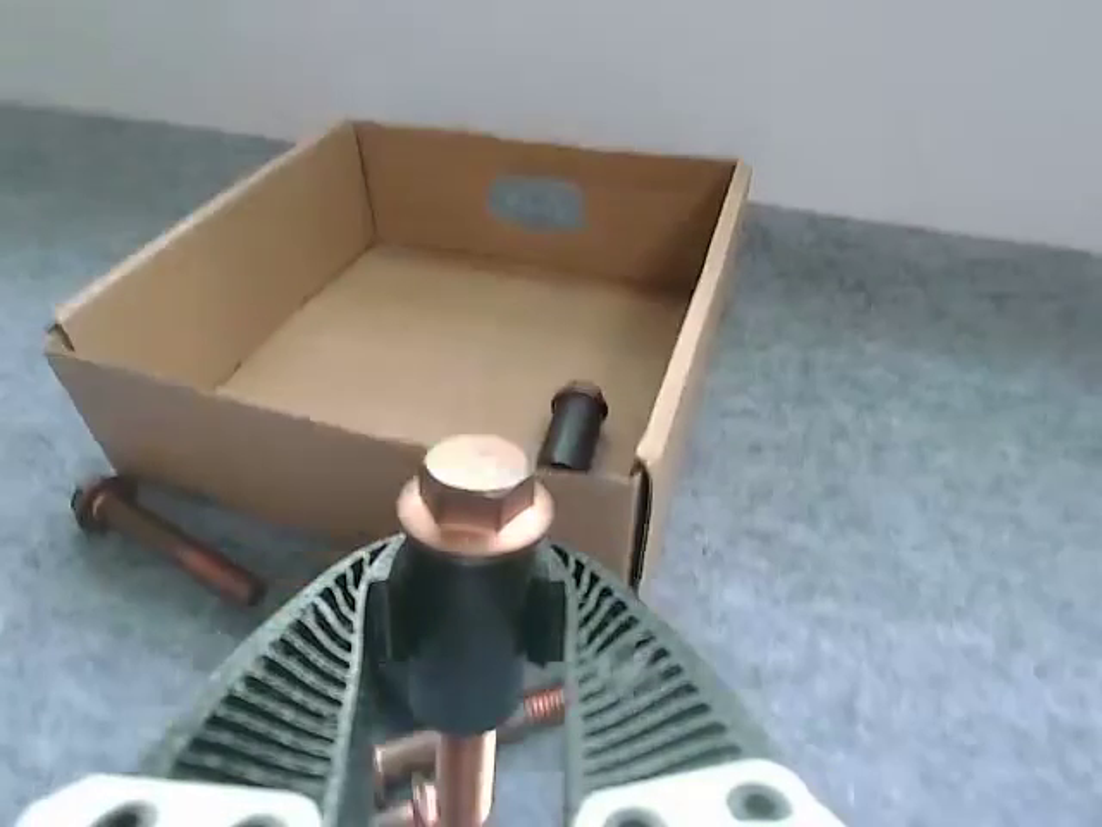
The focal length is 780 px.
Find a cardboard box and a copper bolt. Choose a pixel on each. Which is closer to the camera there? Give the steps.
Cardboard box: at (396, 292), depth ≈ 36.5 cm
Copper bolt: at (105, 507), depth ≈ 24.6 cm
Compare the depths: 24.6 < 36.5
Closer to the camera: copper bolt
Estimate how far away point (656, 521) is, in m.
0.220
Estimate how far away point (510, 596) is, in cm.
10.9
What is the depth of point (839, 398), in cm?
30.2
